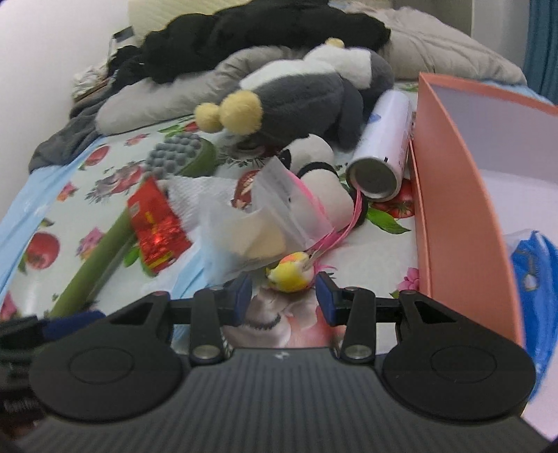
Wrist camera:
**Question:** From where this photo was taken, how far away is the surface at 209,225? Reply in plain English.
**Answer:** The depth is 20.7 centimetres.

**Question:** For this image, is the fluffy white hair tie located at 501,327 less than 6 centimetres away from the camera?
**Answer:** I don't see any fluffy white hair tie in this image.

**Question:** Could you estimate how far the salmon-coloured box located at 453,194 is from the camera? Reply in plain English.
**Answer:** The depth is 13.6 centimetres.

**Question:** Which is farther away in this picture, the surface at 459,198 or the surface at 255,70? Reply in plain English.
**Answer:** The surface at 255,70, it's more distant.

